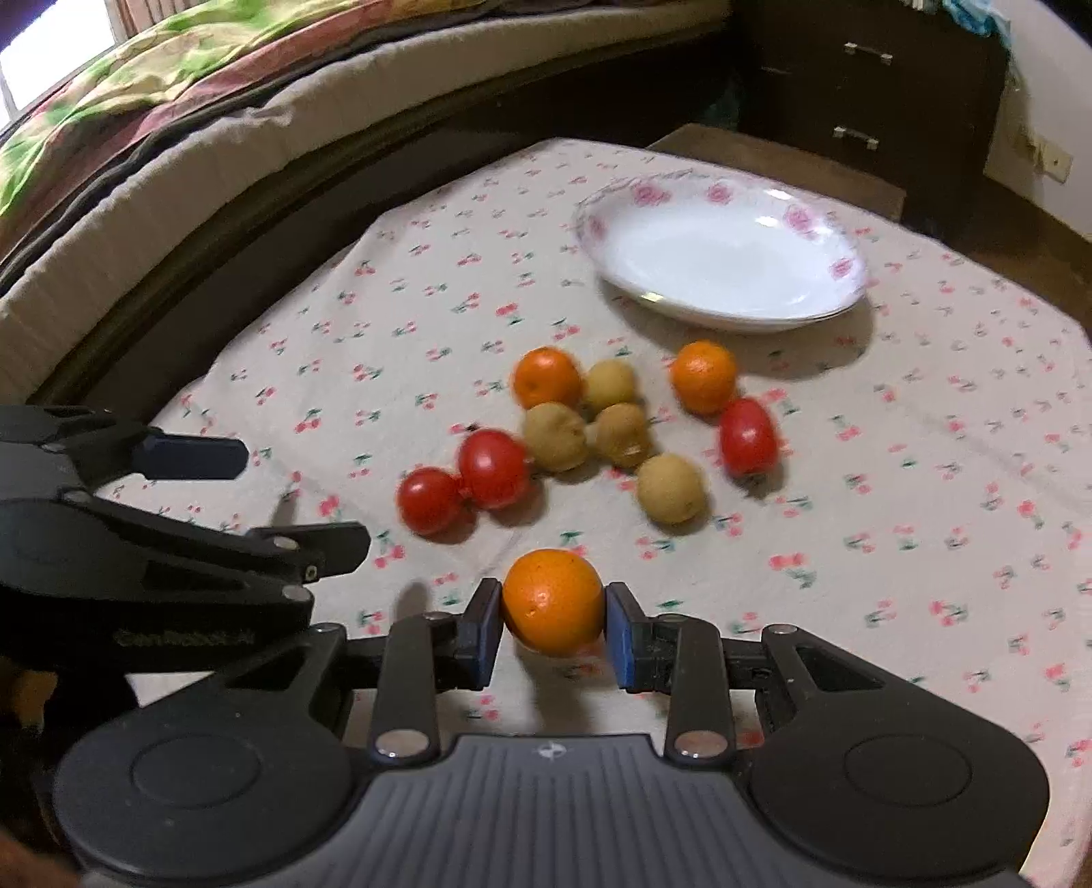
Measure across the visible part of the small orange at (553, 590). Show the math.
Actual size ≈ 2.9 cm
Opposite edges: (553, 549), (553, 656)
Apparent size = 656 − 549 = 107 px
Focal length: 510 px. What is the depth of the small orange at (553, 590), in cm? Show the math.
Depth = focal length × actual size / apparent size = 510 × 2.9 / 107 = 13.8 cm
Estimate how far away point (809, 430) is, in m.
0.224
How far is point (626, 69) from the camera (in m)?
0.532
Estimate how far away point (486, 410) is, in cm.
24.9
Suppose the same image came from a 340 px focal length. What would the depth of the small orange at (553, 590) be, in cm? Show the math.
Depth = focal length × actual size / apparent size = 340 × 2.9 / 107 = 9.2 cm
